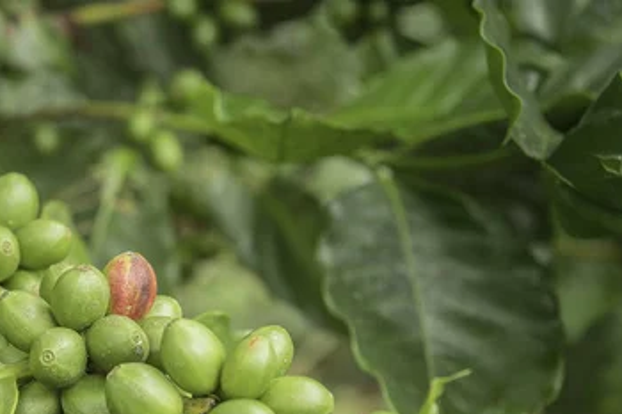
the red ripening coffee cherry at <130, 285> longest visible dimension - 0.014 m
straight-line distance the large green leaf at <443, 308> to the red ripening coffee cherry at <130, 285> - 0.118 m
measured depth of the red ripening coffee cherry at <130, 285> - 0.299 m
